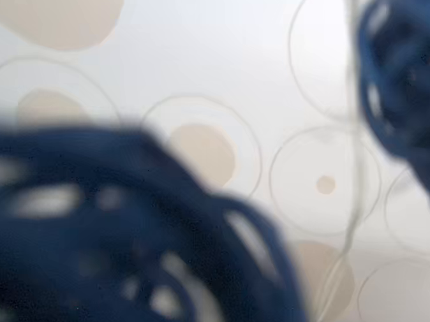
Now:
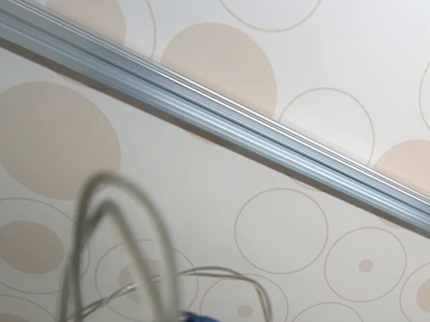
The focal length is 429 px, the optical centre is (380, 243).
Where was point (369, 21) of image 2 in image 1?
out of view
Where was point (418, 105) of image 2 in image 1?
out of view
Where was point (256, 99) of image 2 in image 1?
out of view
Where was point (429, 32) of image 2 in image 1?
out of view
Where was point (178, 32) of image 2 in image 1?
out of view
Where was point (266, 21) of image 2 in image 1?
out of view
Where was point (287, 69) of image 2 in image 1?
out of view
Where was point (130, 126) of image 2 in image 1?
out of view
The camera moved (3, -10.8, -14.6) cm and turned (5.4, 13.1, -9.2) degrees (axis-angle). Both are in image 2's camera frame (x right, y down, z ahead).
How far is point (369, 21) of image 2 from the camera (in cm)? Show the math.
Same point in image 1: out of view, so can't triangulate
Depth by eye ≈ 40.7 cm
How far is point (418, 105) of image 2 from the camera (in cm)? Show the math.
Same point in image 1: out of view, so can't triangulate
Depth by eye ≈ 45.5 cm
